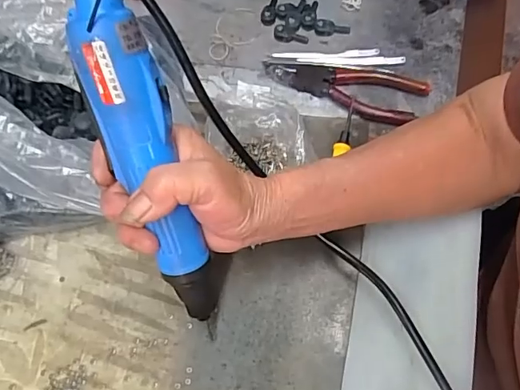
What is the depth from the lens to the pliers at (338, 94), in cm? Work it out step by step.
Edge pixels: (264, 63), (427, 95)
Real size parallel to the image plane ~ 15.7 cm
Size in pixels = sqrt((427 - 264)**2 + (95 - 63)**2) = 166 px
Focal length ~ 480 px
Distance from the camera = focal length * real size / size in pixels = 480 * 15.7 / 166 = 45.4 cm
